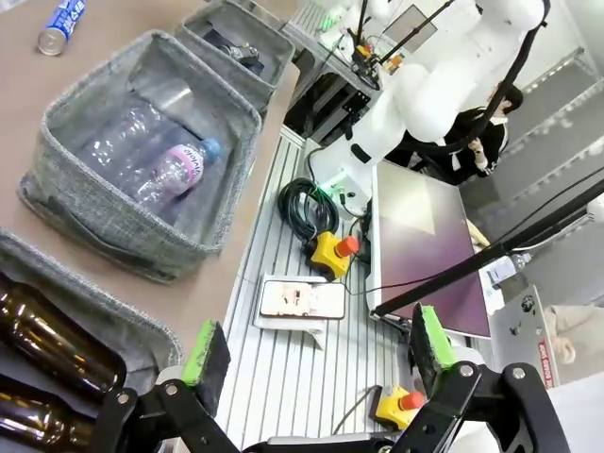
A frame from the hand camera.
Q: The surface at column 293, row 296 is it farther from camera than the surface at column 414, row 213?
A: No.
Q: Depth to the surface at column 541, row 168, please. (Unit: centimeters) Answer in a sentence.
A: I'd estimate 238 cm.
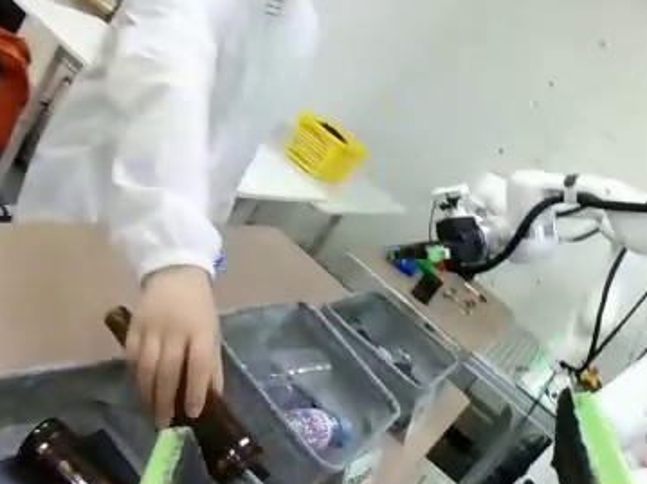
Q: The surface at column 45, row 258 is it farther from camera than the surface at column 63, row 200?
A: No.
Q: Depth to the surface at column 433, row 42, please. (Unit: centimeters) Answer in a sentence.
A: I'd estimate 359 cm.
